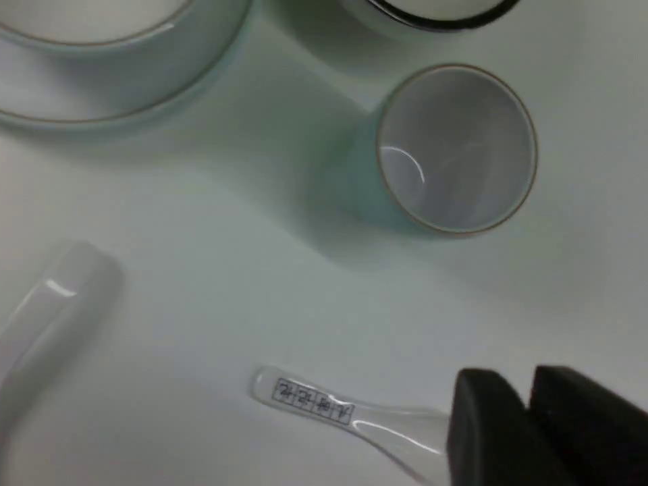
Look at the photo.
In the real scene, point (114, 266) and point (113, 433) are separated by 7.6 centimeters, point to point.
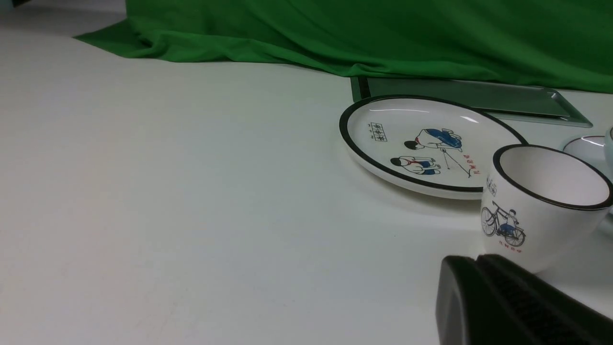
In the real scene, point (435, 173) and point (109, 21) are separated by 57.6 centimeters, point to point.
